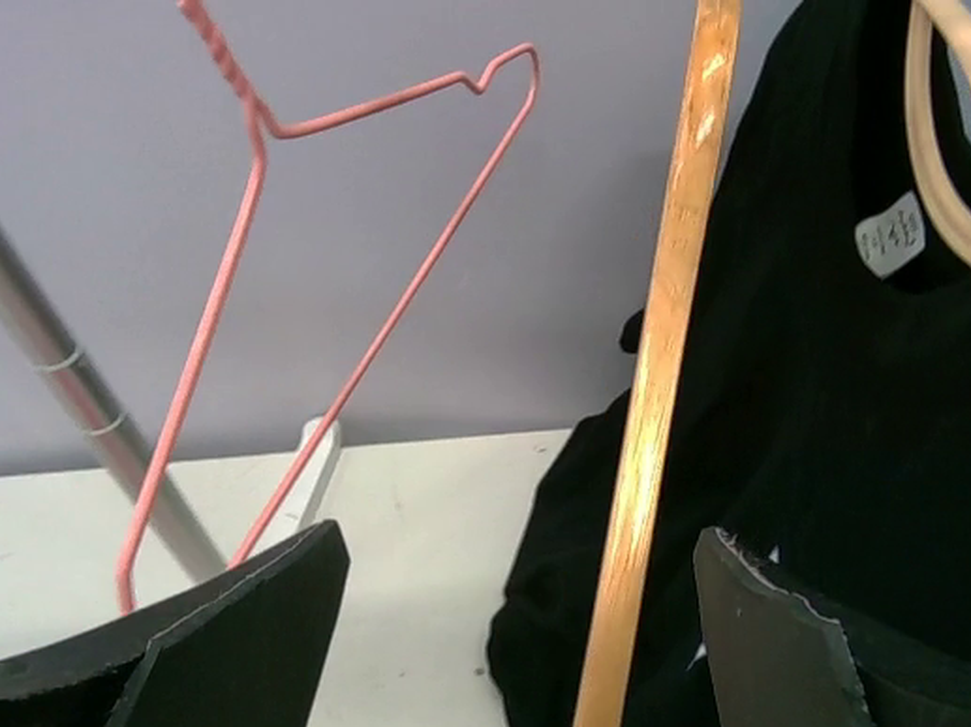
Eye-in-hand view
1. Should the hand be moved left or right to match up with the black garment at (900, 431)?
right
2. Test item: indicate whether the small white label at (889, 235) is located left or right of the gripper.
right
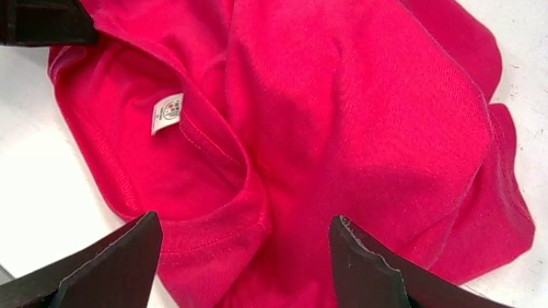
3. Should the hand be moved left or right to match up with the small white label?
left
